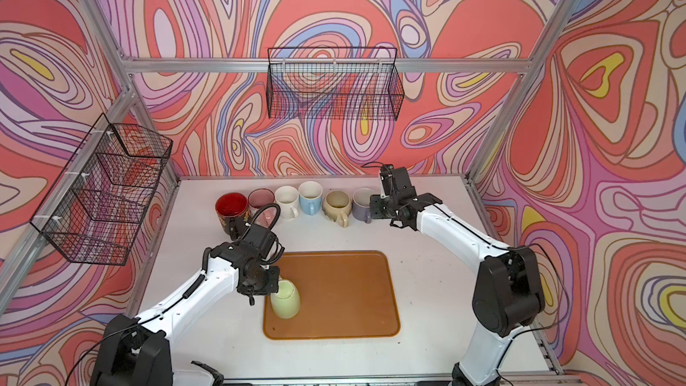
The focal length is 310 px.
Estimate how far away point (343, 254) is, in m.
1.013
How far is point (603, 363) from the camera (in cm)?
71.3
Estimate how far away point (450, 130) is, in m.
1.124
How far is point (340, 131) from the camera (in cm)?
111.9
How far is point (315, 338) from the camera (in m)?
0.835
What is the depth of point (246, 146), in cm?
116.4
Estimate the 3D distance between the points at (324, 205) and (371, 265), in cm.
24.8
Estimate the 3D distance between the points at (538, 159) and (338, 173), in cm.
65.7
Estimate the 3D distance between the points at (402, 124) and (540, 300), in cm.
74.6
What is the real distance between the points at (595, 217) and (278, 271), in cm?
74.8
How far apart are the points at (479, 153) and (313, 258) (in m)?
0.765
